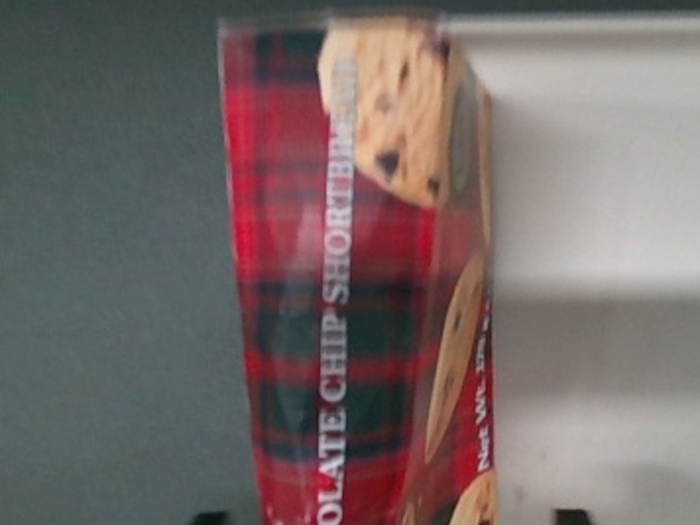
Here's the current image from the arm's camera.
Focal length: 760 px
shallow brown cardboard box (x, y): no shallow brown cardboard box in this image
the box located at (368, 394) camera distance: 11.6 cm
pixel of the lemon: no lemon in view
